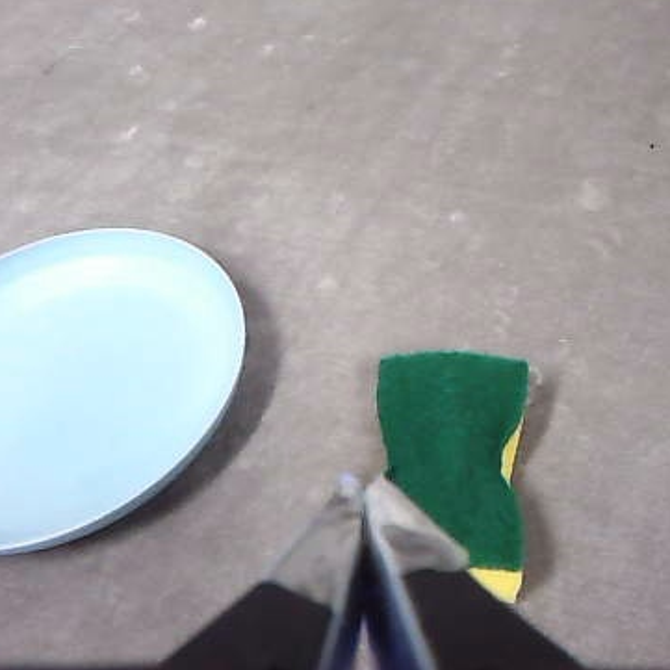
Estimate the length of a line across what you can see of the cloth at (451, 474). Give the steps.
Physical size ~ 5.2 cm
Edge pixels: (386, 473), (511, 475)
Apparent size = sqrt((511 - 386)**2 + (475 - 473)**2) = 125 px
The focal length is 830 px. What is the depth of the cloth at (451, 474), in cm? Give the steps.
Distance = focal length * physical size / apparent size = 830 * 5.2 / 125 = 34.5 cm
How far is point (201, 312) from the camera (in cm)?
44.4
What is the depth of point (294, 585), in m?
0.095
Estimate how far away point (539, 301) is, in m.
0.429
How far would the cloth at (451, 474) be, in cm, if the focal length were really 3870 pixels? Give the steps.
Distance = focal length * physical size / apparent size = 3870 * 5.2 / 125 = 161.0 cm
